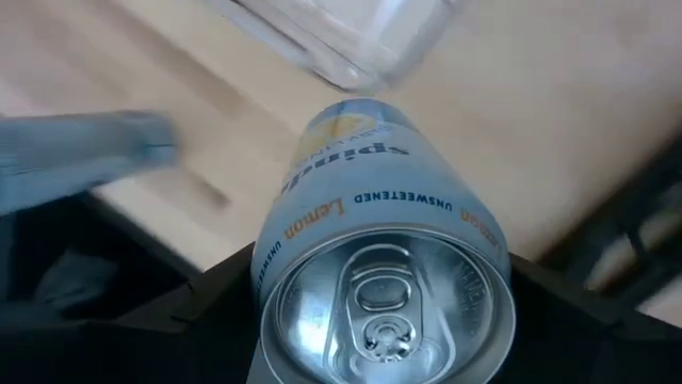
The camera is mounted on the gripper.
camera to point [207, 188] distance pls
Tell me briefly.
It's roughly 33.3 centimeters from the lens.
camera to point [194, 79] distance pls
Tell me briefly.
It's roughly 30.5 centimeters from the lens.
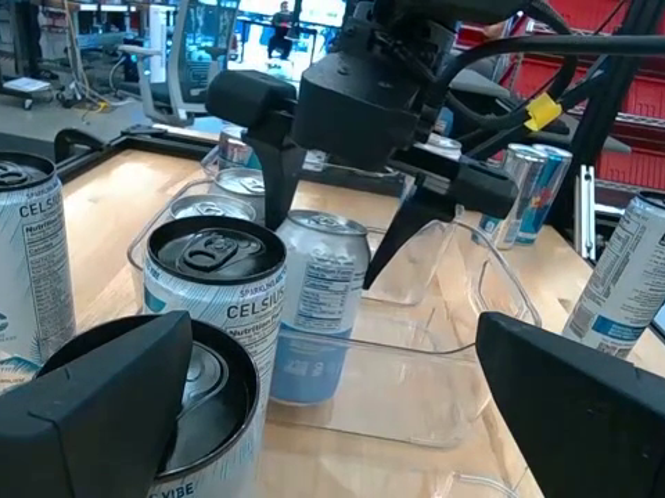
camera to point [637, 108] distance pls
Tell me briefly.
It's roughly 231.5 centimeters from the lens.
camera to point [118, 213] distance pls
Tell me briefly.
It's roughly 54.3 centimeters from the lens.
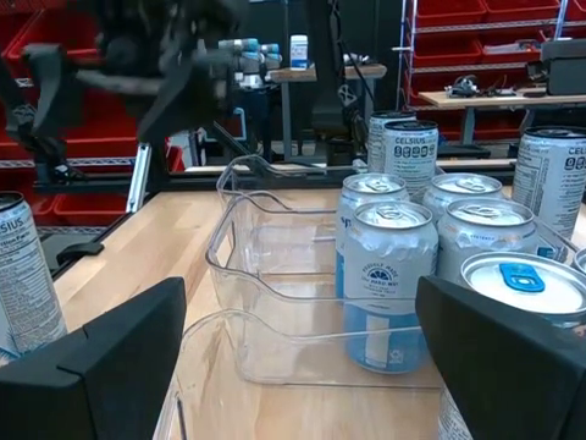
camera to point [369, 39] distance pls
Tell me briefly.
It's roughly 355.3 centimeters from the lens.
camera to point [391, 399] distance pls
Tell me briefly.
It's roughly 29.1 centimeters from the lens.
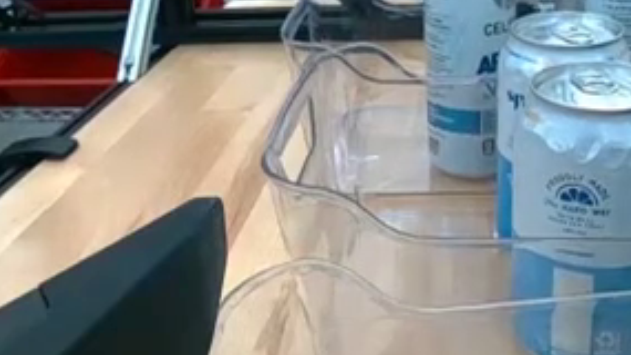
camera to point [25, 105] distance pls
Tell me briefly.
It's roughly 205.7 centimeters from the lens.
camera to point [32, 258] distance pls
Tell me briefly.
It's roughly 44.0 centimeters from the lens.
